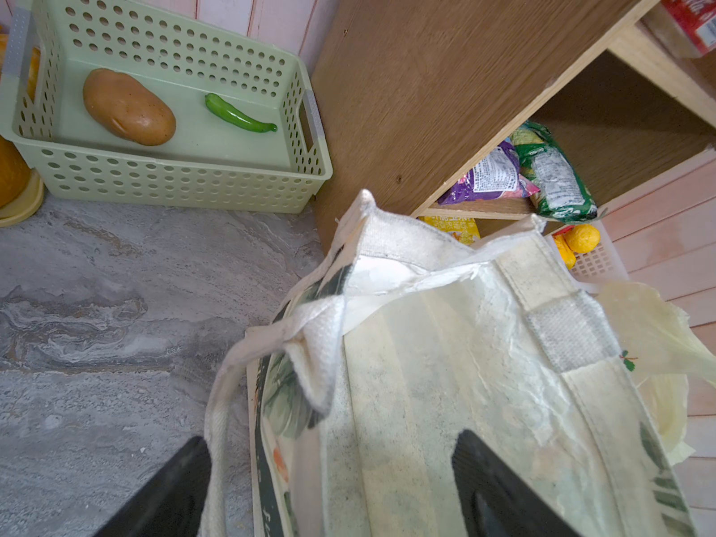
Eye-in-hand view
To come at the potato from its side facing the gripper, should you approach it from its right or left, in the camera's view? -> Right.
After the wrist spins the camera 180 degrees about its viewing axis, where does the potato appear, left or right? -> Right.
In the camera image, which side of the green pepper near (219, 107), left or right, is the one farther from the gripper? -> Left.
